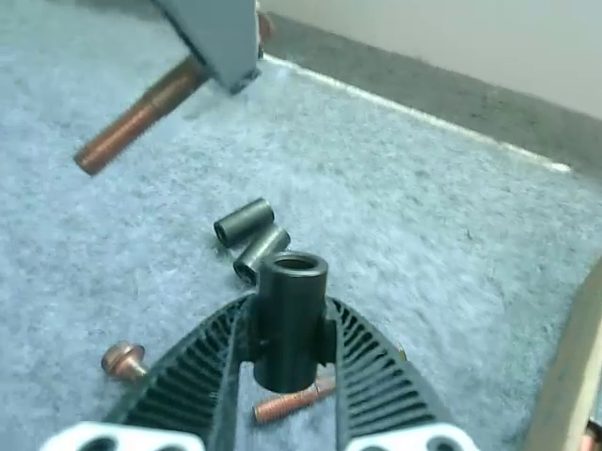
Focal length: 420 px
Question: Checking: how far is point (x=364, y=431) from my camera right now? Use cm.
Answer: From the lens, point (x=364, y=431) is about 7.7 centimetres away.

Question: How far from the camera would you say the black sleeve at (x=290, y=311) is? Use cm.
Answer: The z-distance from the camera to the black sleeve at (x=290, y=311) is 11.2 centimetres.

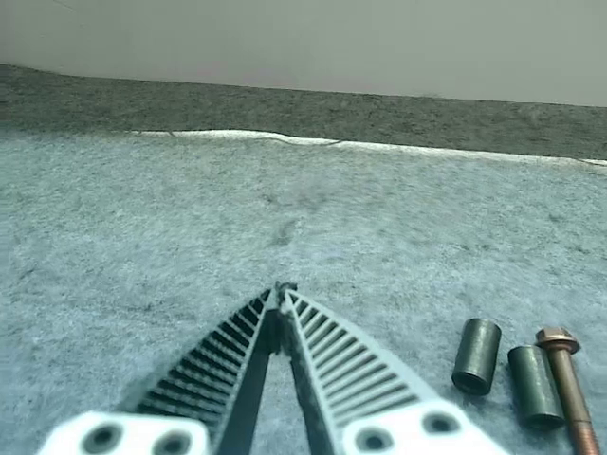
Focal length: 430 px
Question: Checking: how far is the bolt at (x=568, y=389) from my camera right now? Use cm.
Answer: From the lens, the bolt at (x=568, y=389) is about 19.9 centimetres away.

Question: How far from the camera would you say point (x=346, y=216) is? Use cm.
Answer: The z-distance from the camera to point (x=346, y=216) is 30.4 centimetres.

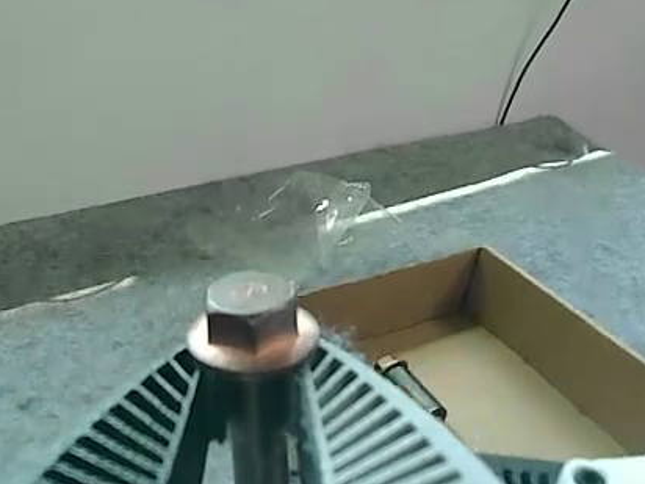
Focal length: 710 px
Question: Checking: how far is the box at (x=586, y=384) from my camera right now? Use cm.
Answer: From the lens, the box at (x=586, y=384) is about 38.3 centimetres away.

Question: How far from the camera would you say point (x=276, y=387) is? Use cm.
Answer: The z-distance from the camera to point (x=276, y=387) is 10.9 centimetres.

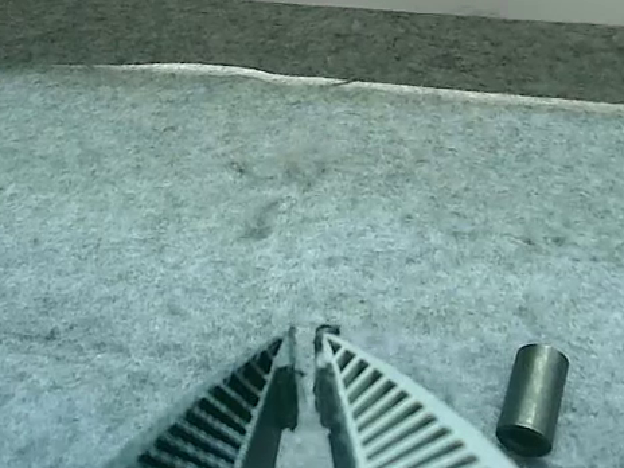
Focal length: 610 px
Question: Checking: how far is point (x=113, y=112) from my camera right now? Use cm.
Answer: From the lens, point (x=113, y=112) is about 34.0 centimetres away.

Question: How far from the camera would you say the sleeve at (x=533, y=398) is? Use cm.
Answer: The z-distance from the camera to the sleeve at (x=533, y=398) is 19.5 centimetres.

